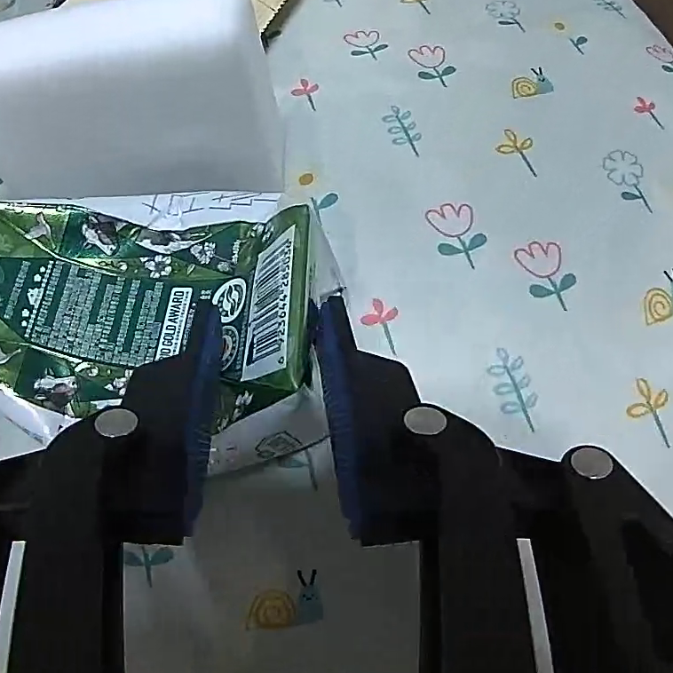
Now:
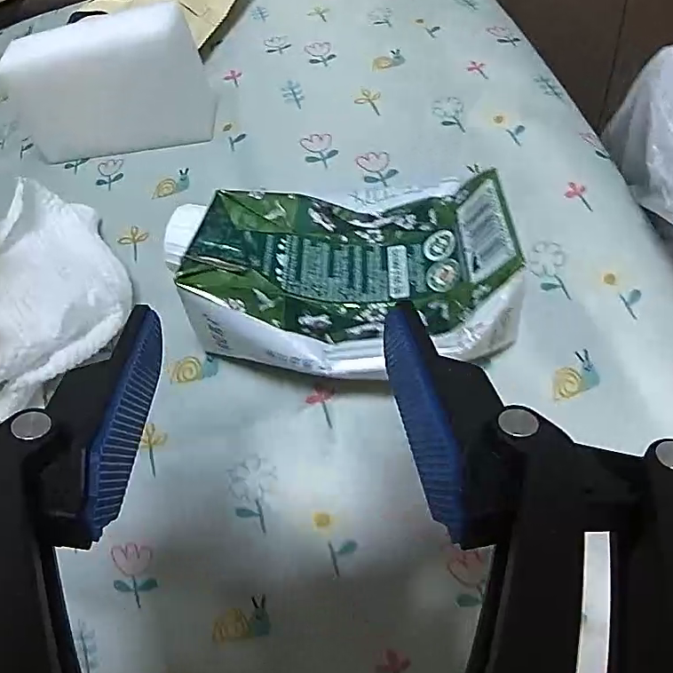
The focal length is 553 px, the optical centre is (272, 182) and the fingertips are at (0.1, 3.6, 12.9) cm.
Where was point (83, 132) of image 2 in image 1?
[79, 176]
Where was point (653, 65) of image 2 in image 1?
out of view
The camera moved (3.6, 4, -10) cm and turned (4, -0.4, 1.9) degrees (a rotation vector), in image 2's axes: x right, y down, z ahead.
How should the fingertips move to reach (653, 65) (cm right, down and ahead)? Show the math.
In image 1: out of view, so can't triangulate
Depth by eye ~ 21.6 cm
Right of the camera ~ 18.4 cm
Down from the camera ~ -5.7 cm
Offset = (right, down, depth) - fingertips = (18.4, -5.7, 21.6) - (0.1, 3.6, 12.9) = (18.3, -9.3, 8.7) cm
Would the fingertips close on that exact spot? no
